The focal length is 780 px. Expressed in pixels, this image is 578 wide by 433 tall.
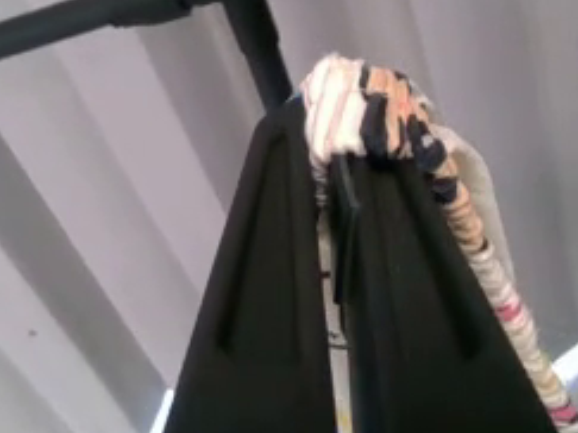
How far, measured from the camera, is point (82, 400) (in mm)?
1407

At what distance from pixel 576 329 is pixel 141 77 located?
0.921 m

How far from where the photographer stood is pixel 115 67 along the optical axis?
0.943m

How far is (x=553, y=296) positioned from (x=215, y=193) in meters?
0.640

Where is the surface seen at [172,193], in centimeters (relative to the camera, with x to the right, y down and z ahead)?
(-17.0, -3.4, 110.4)

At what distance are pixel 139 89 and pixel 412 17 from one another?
360 mm

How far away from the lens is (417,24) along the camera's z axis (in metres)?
0.974

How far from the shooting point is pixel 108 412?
144.3 cm

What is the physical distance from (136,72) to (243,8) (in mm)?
568

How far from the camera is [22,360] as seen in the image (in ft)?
4.325

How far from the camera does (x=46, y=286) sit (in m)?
1.215

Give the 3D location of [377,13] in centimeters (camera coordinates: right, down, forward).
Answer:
(10.9, -25.8, 96.4)

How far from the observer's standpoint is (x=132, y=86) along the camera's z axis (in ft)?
3.170

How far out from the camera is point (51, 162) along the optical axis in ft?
3.440

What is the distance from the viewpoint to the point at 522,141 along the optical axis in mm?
1137

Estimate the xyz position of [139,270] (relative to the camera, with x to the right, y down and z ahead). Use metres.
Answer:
(-0.237, 0.082, 1.213)

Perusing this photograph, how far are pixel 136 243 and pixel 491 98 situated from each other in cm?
55.9
